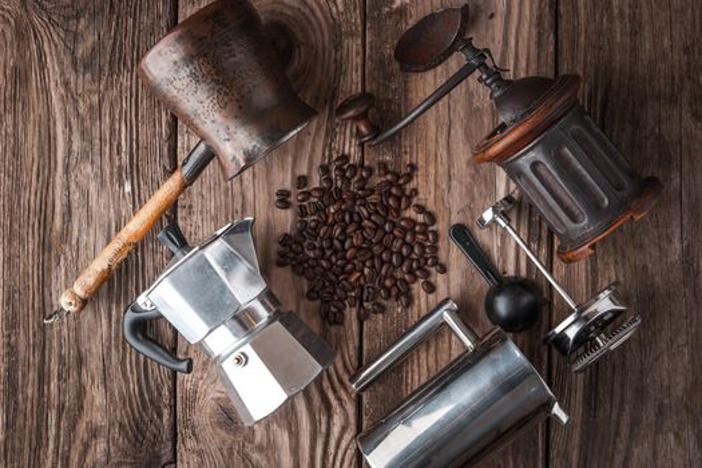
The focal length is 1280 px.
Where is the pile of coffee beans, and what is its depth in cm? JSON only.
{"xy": [360, 238], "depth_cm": 103.2}
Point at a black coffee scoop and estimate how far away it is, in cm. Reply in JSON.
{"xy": [503, 290], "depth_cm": 100.0}
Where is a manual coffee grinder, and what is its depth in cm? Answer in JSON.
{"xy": [527, 137], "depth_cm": 93.4}
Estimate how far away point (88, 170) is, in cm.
105.9
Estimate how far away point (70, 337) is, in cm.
105.8
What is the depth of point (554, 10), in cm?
103.4
